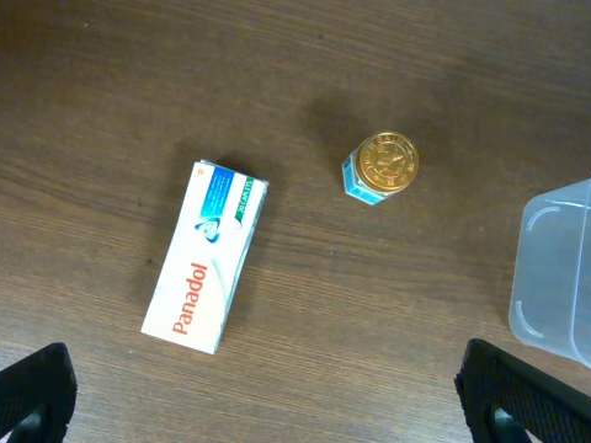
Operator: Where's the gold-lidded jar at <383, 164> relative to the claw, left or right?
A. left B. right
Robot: B
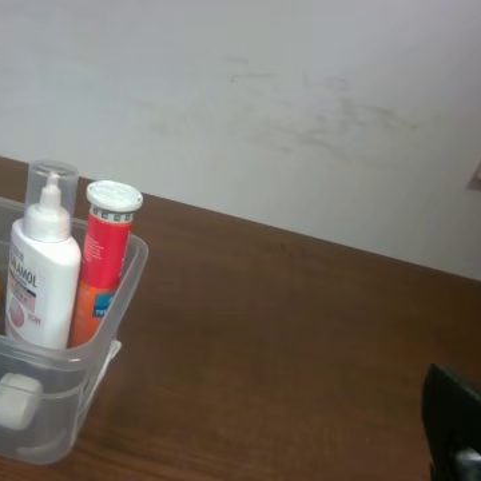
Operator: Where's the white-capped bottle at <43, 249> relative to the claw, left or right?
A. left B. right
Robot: A
